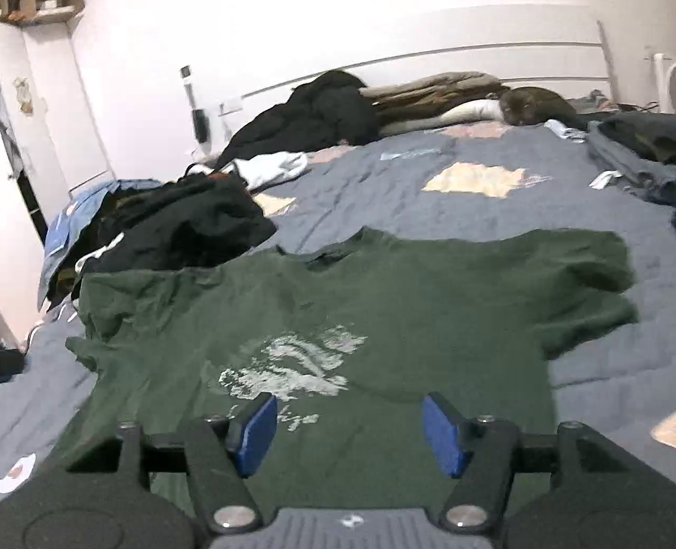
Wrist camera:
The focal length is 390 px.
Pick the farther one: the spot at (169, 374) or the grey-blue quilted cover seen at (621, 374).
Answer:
spot at (169, 374)
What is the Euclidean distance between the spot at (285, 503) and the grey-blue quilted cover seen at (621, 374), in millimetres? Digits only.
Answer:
284
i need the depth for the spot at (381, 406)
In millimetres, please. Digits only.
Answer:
298
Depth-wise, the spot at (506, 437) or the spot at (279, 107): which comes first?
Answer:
spot at (506, 437)
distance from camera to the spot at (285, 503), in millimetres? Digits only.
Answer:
237
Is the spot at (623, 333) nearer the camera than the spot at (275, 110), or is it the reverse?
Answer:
spot at (623, 333)
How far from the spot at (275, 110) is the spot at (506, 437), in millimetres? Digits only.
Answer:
1608
